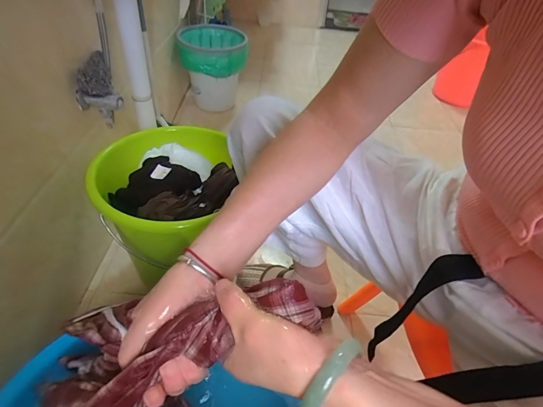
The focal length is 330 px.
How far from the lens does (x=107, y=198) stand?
2.150 ft

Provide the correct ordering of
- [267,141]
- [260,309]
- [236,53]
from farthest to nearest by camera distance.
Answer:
[236,53]
[267,141]
[260,309]

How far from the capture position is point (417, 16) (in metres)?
0.246

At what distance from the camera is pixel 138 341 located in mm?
275

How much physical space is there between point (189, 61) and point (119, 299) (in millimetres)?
840

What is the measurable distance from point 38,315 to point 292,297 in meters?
0.600

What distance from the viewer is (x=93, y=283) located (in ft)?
2.513

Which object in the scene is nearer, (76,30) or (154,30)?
(76,30)

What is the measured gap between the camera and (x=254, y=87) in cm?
158.3

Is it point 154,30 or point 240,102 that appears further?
point 240,102

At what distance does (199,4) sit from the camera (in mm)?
1326

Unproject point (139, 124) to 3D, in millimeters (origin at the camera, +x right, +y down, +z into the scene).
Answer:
(-416, -249, 1023)

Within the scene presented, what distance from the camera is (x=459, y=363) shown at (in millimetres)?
416

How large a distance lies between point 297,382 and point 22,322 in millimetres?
563

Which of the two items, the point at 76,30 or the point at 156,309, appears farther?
the point at 76,30

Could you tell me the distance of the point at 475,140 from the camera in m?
0.274

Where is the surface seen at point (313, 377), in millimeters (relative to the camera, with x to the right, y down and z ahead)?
(28, 115, 216)

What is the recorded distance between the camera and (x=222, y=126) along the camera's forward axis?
1.390 m

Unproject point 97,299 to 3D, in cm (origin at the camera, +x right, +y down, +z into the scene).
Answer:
(-39.8, 22.0, 74.5)

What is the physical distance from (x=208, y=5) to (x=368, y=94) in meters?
1.257

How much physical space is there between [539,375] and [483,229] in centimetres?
13.2

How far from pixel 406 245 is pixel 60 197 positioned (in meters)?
0.625

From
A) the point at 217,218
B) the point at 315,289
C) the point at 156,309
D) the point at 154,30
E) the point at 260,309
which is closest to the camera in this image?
the point at 260,309
